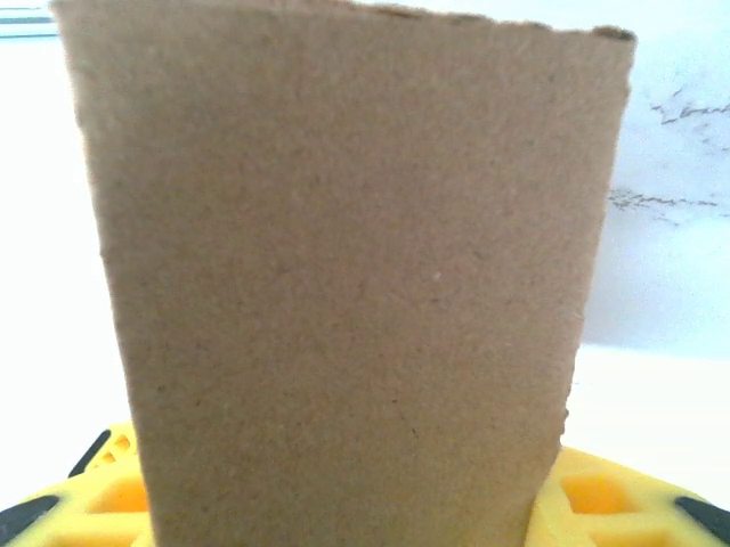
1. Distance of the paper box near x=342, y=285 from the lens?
0.052 m
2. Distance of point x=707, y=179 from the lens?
0.121 m
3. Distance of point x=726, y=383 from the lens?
0.132 m
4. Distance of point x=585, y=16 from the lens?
0.137 m
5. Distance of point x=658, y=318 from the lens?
0.145 m
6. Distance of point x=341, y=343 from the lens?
0.054 m
